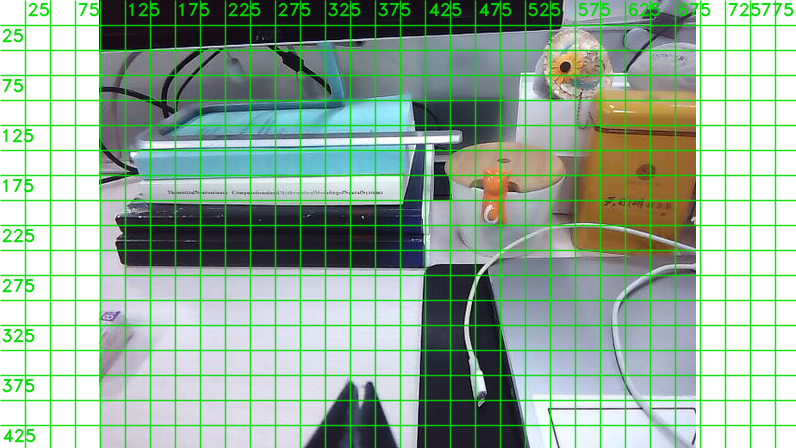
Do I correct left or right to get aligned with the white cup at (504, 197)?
right

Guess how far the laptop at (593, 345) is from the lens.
approx. 0.266 m

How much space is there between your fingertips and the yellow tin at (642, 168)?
approx. 0.333 m

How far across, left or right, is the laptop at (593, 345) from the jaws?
0.126 m to the right

